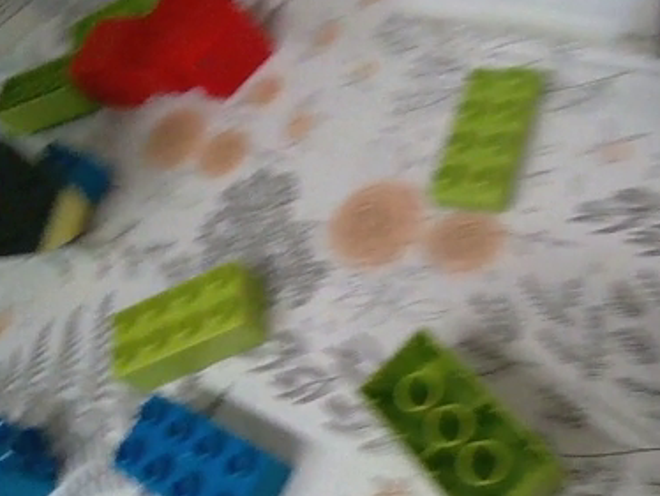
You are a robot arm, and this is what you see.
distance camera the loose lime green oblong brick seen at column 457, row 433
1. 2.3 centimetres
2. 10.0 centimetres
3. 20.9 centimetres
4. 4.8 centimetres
3.
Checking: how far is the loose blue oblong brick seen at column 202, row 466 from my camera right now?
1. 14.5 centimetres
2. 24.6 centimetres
2.
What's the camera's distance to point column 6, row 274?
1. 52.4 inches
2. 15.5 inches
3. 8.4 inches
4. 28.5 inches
2.
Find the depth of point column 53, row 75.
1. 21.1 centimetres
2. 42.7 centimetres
2.
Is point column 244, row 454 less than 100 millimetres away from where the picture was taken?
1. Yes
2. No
2.
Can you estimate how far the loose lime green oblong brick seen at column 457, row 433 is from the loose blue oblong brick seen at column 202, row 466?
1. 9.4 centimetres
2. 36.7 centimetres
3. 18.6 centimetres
1.
